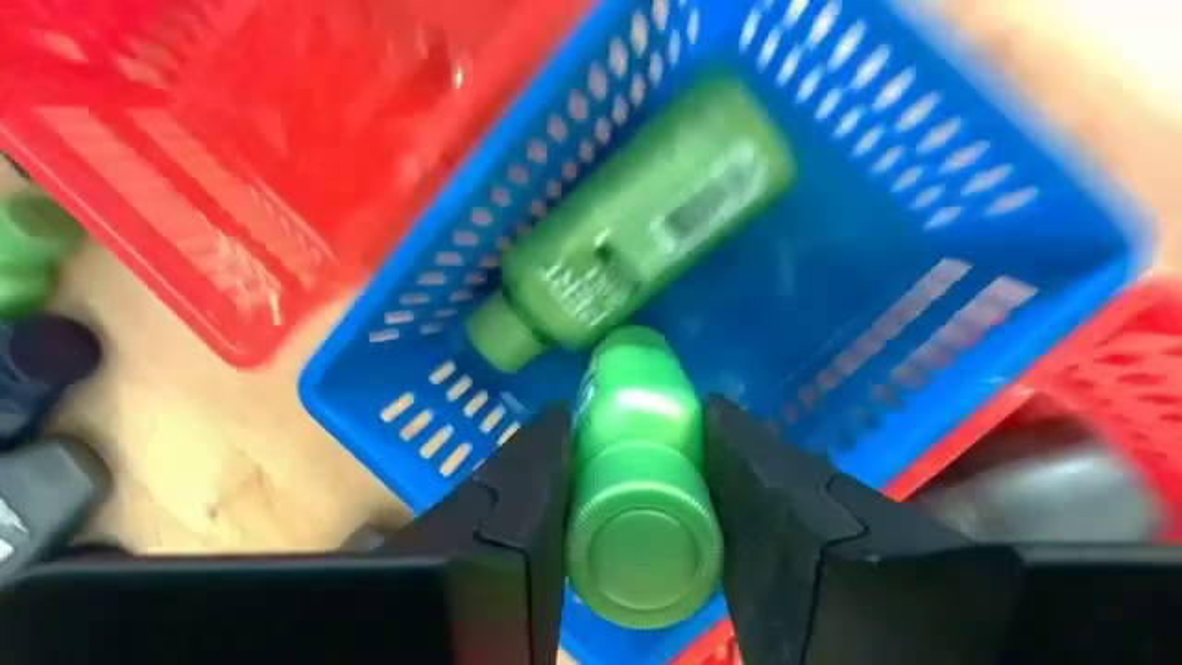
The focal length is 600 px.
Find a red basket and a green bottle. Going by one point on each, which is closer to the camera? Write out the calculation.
Red basket: pixel (244, 130), depth ≈ 19.6 cm
Green bottle: pixel (695, 176), depth ≈ 15.1 cm
Comparison: 15.1 < 19.6
Answer: green bottle
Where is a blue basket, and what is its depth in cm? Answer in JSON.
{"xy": [942, 248], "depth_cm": 16.1}
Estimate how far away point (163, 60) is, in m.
0.188
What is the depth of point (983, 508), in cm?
14.3
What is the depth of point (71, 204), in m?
0.148
